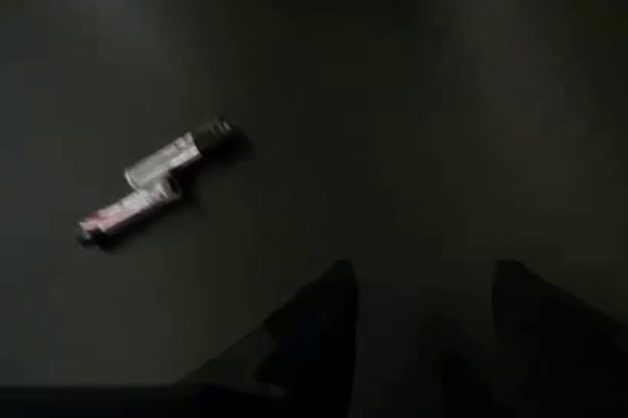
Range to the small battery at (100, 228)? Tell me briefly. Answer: Around 181 millimetres.
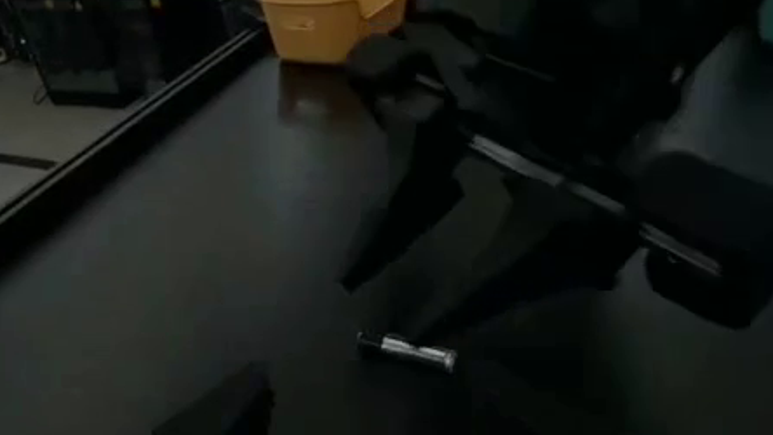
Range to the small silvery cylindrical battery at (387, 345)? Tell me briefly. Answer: Around 257 millimetres.
